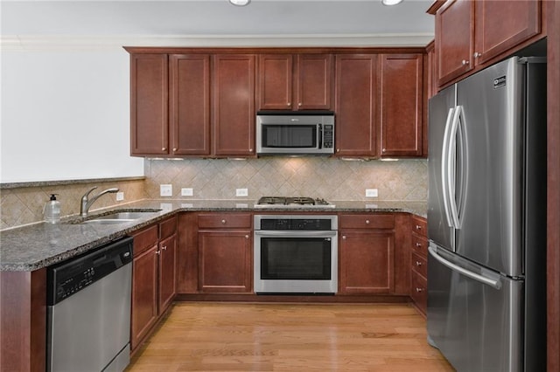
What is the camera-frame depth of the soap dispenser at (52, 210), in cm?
231.2
